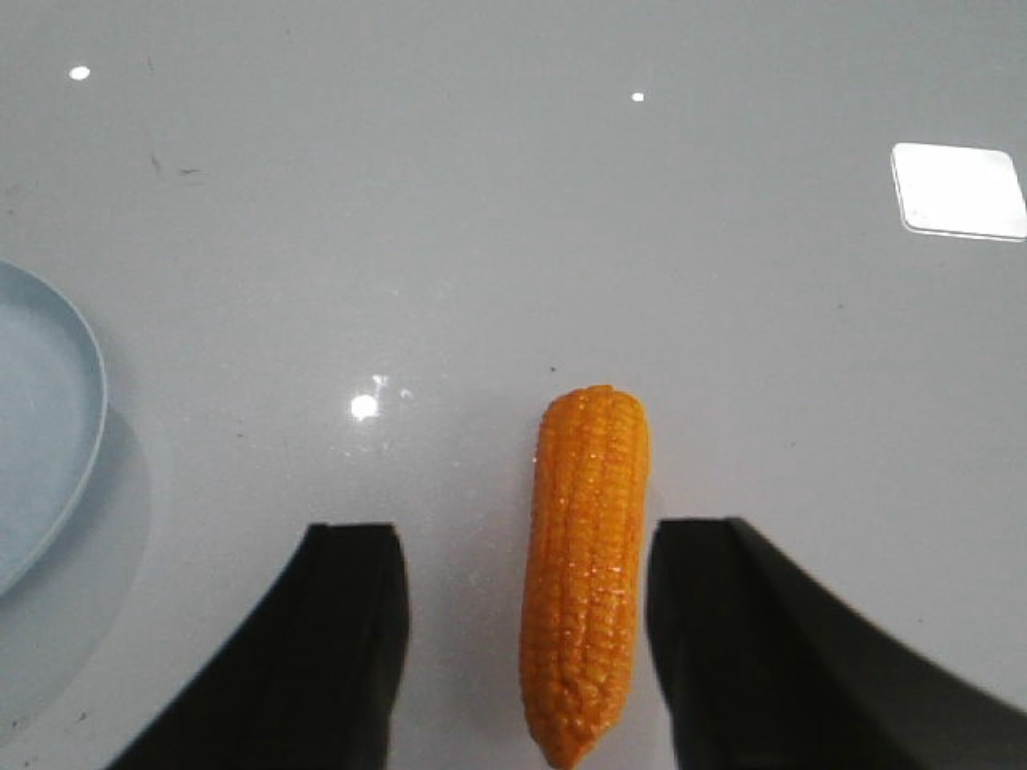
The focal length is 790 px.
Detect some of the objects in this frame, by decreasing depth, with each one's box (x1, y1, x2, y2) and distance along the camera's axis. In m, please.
white square: [892, 143, 1027, 241], 0.432 m
light blue plate: [0, 261, 106, 594], 0.363 m

